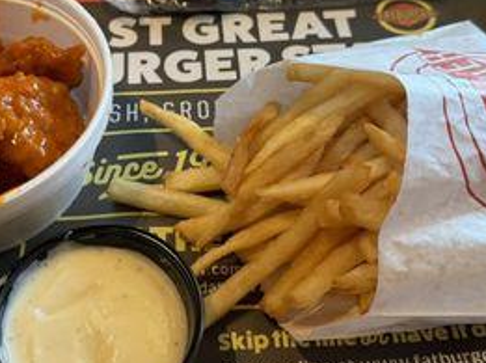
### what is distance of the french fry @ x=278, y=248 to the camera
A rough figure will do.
38 cm

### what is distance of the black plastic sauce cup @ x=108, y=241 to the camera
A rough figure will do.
39 cm

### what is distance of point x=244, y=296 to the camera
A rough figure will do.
39 cm

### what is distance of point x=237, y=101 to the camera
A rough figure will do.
42 cm

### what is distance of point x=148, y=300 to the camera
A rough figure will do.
37 cm

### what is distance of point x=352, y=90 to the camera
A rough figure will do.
39 cm

